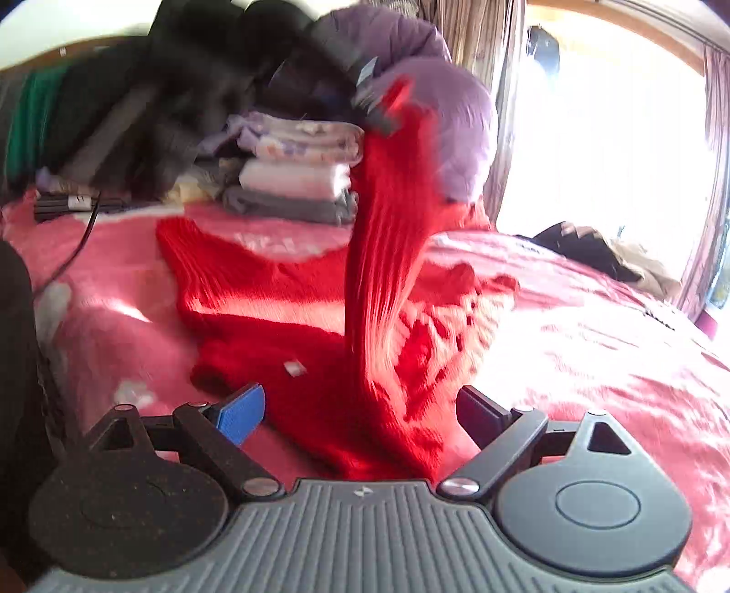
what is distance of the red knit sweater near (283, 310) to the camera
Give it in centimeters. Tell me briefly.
It's about 27.2 cm away.
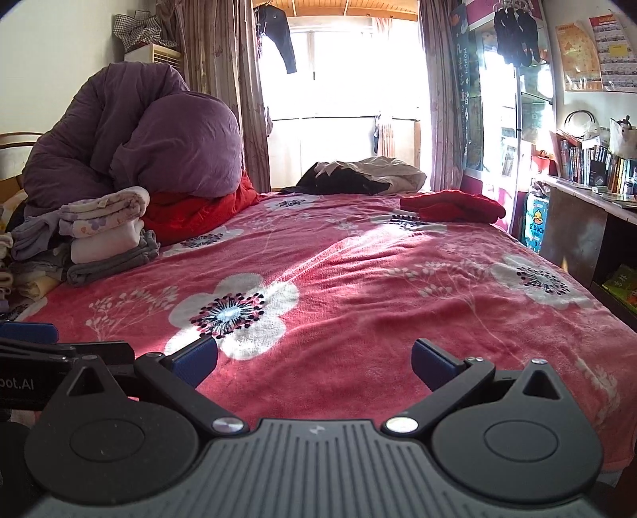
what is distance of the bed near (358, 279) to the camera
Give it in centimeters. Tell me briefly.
It's about 52.1 cm away.
